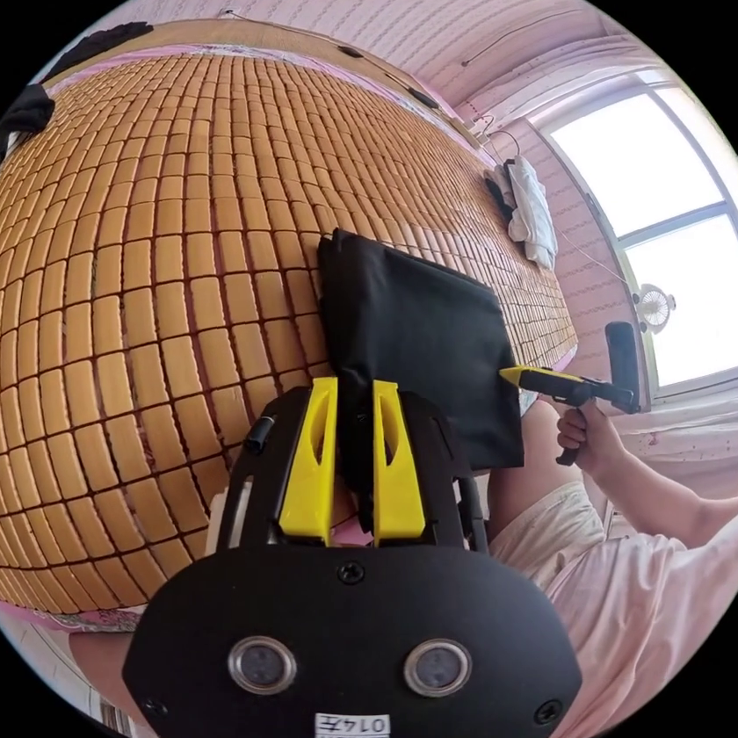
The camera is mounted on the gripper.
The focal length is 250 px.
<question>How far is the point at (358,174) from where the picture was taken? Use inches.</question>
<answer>12.2 inches</answer>
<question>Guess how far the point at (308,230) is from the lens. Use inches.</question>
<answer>8.9 inches</answer>
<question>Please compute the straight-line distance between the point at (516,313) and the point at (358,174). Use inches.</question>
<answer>16.9 inches</answer>
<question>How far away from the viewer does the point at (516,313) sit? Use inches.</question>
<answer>19.6 inches</answer>
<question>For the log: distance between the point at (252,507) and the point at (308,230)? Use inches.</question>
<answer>9.7 inches</answer>
